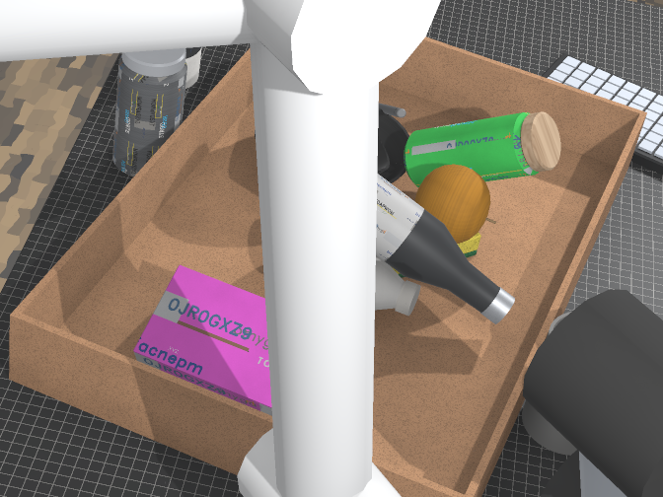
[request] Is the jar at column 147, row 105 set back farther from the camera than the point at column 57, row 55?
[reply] Yes
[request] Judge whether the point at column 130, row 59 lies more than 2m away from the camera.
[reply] No
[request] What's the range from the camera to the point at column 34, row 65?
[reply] 2.87m
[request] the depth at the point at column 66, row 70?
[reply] 2.87m
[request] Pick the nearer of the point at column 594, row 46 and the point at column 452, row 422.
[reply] The point at column 452, row 422
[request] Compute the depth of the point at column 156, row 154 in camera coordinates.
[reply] 1.42m
